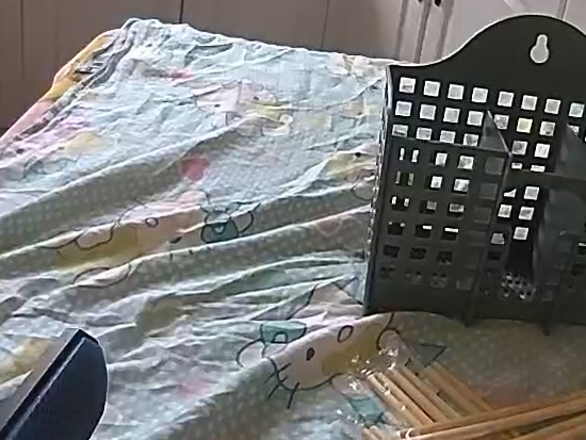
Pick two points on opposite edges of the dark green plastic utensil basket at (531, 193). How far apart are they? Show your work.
Actual size ~ 17.3 cm
Edge pixels: (523, 320), (557, 21)
Apparent size = sqrt((557 - 523)**2 + (320 - 21)**2) = 301 px
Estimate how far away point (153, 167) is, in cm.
44.4
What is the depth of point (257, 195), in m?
0.452
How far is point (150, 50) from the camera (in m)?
0.674
